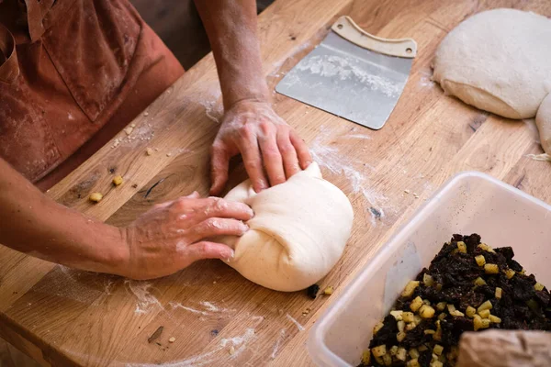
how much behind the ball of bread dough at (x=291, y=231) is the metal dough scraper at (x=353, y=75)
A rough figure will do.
It's 214 mm farther away.
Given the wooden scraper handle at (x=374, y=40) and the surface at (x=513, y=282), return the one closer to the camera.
The closer one is the surface at (x=513, y=282).
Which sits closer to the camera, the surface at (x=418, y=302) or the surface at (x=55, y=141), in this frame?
It looks like the surface at (x=418, y=302) is nearer.
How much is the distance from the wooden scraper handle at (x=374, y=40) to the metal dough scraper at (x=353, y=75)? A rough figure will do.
They're about 70 mm apart.
